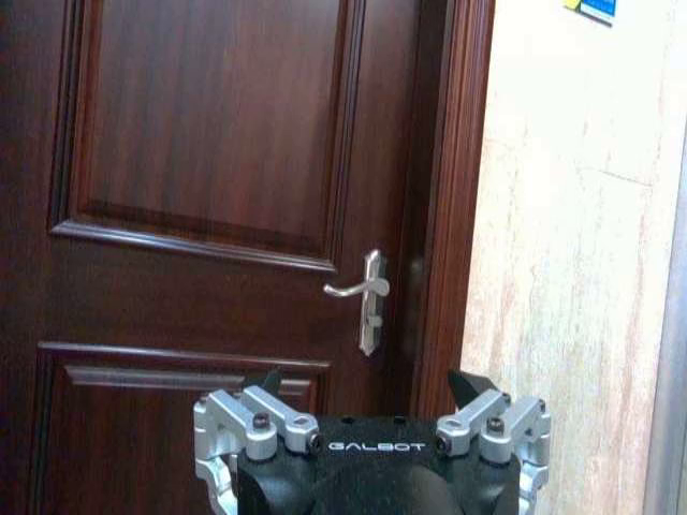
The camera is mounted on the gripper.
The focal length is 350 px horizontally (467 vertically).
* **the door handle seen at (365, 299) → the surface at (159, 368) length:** 337 mm
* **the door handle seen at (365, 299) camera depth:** 606 mm
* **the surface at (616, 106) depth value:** 636 mm
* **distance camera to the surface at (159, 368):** 527 mm
